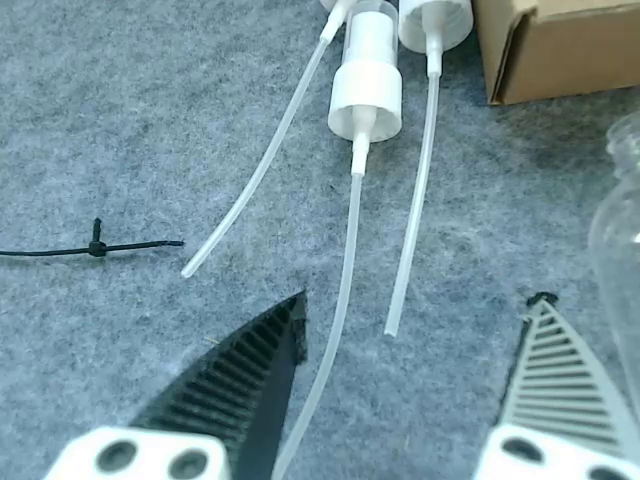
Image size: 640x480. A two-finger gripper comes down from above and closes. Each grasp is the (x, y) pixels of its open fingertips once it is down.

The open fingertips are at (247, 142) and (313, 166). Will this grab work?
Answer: Yes

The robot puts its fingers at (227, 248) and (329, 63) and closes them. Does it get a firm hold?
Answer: No

